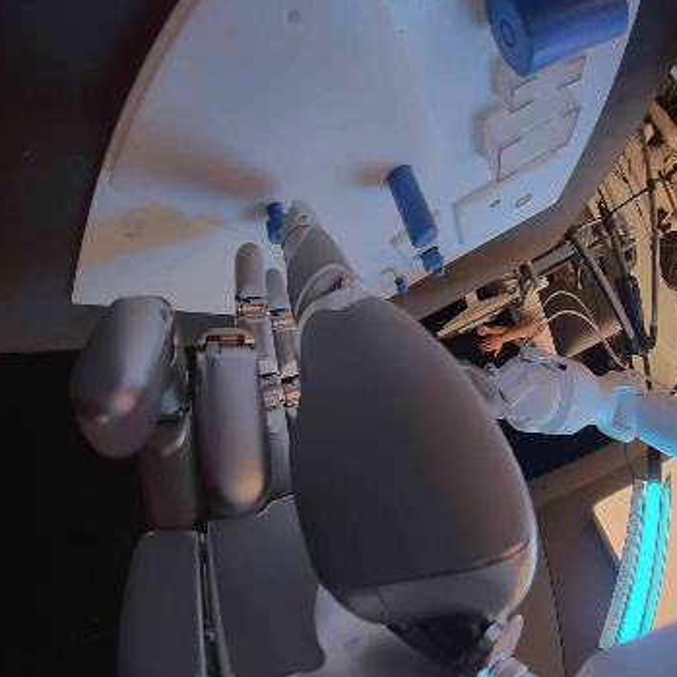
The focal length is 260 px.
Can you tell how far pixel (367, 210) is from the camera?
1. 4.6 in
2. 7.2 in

2

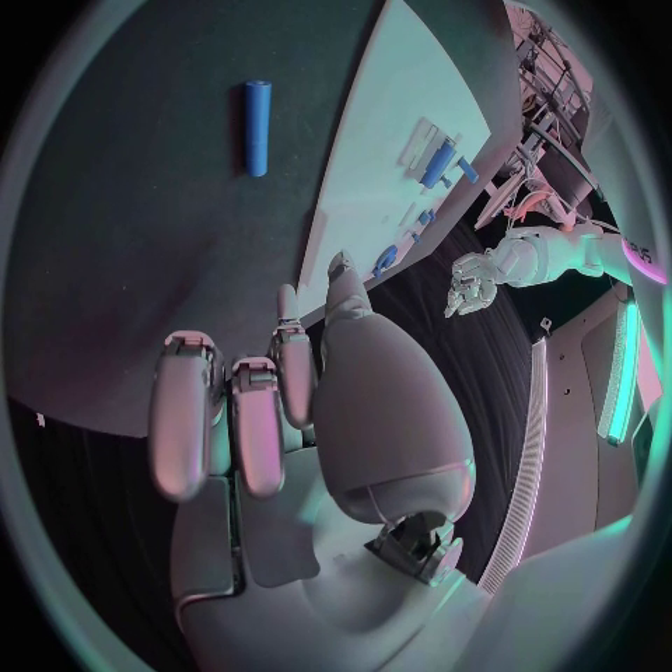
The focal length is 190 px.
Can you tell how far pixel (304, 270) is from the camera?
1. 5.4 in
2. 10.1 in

2

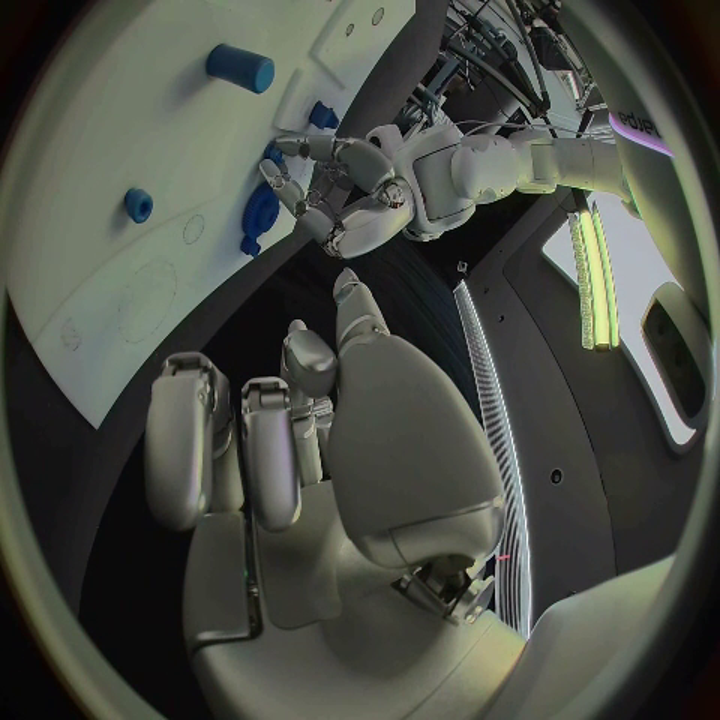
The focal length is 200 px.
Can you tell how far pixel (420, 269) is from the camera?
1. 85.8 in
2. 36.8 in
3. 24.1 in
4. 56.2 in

1

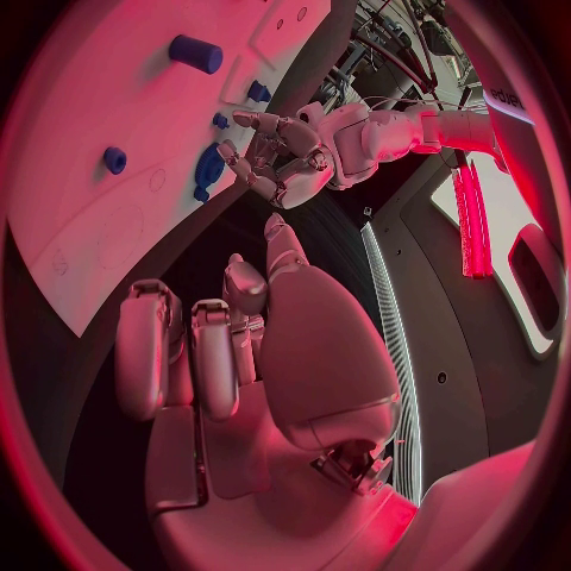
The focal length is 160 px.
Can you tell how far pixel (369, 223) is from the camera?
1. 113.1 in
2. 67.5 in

1

